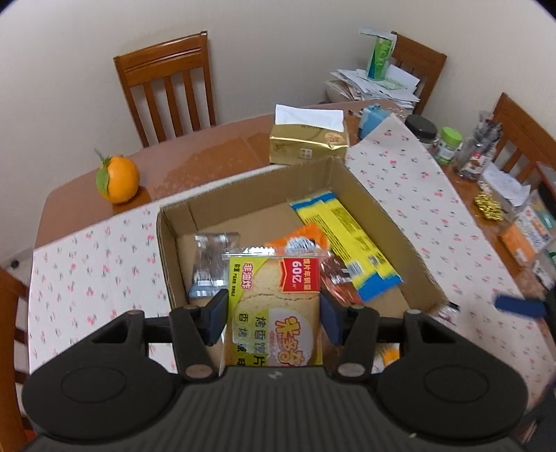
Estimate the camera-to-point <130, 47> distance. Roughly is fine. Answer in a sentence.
In camera coordinates, point <130, 47> has a depth of 71 cm.
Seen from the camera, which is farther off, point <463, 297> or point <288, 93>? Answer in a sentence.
Of point <463, 297> and point <288, 93>, the one sitting further away is point <288, 93>.
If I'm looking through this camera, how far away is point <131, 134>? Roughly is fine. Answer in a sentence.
In camera coordinates, point <131, 134> has a depth of 101 cm.
